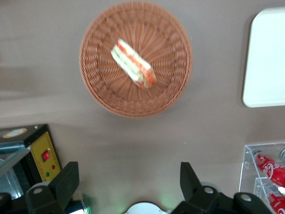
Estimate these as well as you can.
Prompt: How much more depth does the surface at column 268, row 78 have than the sandwich at column 134, row 63? Tell me briefly.
Response: Estimated 0.113 meters.

Prompt: what is distance between the basket at column 96, row 71 and the sandwich at column 134, row 63
Tell me briefly.
Response: I get 0.145 meters.

Prompt: Depth of the basket at column 96, row 71 from the viewer? Tell me briefly.
Response: Approximately 0.487 meters.

Prompt: What is the true 3D distance from the surface at column 203, row 105 to the surface at column 129, row 111? Tell me briefly.
Response: The distance is about 0.232 meters.

Prompt: How far back from the lens is the surface at column 141, row 188? Tell me briefly.
Response: Around 0.644 meters.

